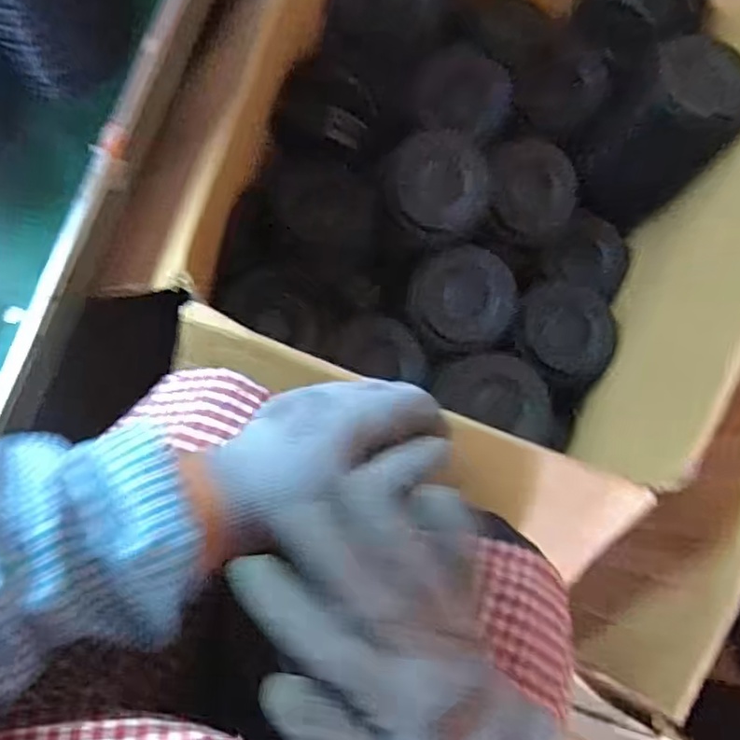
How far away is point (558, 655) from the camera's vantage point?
0.438m

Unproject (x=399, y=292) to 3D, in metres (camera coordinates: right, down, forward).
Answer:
(0.021, -0.084, 0.796)

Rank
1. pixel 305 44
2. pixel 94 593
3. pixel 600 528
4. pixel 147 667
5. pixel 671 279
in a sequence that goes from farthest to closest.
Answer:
1. pixel 671 279
2. pixel 305 44
3. pixel 600 528
4. pixel 147 667
5. pixel 94 593

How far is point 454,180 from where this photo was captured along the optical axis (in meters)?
0.802

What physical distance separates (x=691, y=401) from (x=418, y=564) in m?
0.452

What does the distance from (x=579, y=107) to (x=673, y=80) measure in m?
0.098

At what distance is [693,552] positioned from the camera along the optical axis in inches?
26.22

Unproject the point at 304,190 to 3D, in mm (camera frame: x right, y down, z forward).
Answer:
(-87, -201, 777)

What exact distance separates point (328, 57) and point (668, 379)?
1.594ft

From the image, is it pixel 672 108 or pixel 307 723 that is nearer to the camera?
pixel 307 723

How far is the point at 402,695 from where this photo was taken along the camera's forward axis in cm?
26.9

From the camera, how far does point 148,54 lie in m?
0.552

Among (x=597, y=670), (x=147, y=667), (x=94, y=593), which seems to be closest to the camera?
(x=94, y=593)

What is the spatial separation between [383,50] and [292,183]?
16.8 centimetres

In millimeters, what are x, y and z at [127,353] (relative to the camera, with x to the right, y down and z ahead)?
(-272, -17, 680)

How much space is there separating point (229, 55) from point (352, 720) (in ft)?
2.124

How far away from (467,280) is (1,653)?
25.79 inches

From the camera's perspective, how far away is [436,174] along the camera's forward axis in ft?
2.627

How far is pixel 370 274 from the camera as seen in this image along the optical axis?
2.608ft

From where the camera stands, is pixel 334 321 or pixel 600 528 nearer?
pixel 600 528

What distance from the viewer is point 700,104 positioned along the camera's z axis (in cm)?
87.7

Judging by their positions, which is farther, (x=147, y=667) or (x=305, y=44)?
(x=305, y=44)

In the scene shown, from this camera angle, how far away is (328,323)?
778mm
